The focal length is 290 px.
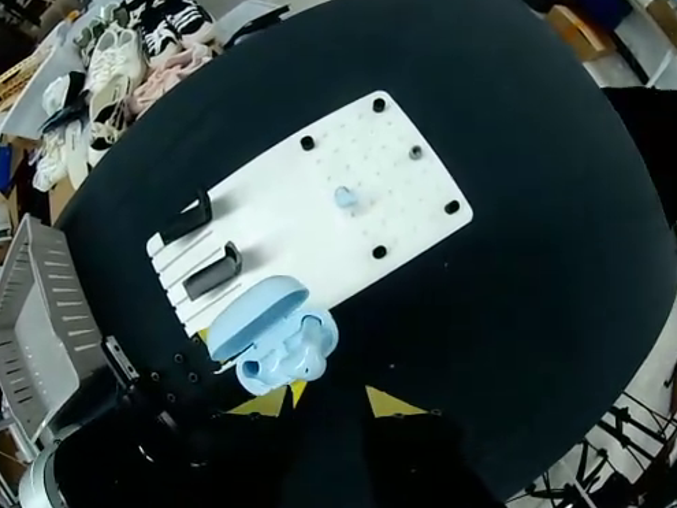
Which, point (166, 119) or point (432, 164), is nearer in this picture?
point (432, 164)

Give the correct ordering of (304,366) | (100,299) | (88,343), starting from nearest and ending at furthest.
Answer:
(304,366), (88,343), (100,299)

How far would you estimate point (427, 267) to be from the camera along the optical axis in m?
0.26

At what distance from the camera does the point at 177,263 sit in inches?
10.21

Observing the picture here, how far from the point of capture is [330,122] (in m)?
0.26

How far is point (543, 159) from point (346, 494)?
44.5 centimetres

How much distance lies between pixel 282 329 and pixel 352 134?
20.8cm

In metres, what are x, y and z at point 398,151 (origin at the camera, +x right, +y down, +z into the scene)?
(0.057, -0.097, 0.257)

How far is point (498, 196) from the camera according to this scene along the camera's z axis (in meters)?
0.26

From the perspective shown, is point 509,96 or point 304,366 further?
point 509,96

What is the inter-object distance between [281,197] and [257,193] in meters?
0.02

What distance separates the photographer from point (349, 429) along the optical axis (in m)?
0.25

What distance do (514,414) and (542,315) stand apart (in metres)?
0.12

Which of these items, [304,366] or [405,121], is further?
[405,121]

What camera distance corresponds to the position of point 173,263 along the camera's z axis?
25.9 cm

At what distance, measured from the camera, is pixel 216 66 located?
0.925ft

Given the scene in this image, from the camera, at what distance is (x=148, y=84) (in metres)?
0.48

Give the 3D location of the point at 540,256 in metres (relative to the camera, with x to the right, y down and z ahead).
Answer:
(0.215, -0.002, 0.252)

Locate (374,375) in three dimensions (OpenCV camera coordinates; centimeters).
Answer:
(3.4, 11.4, 25.2)

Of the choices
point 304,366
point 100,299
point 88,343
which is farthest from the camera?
point 100,299

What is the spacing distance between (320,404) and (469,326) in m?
0.16

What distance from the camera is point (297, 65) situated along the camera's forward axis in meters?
0.28

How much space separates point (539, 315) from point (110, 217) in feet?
1.68
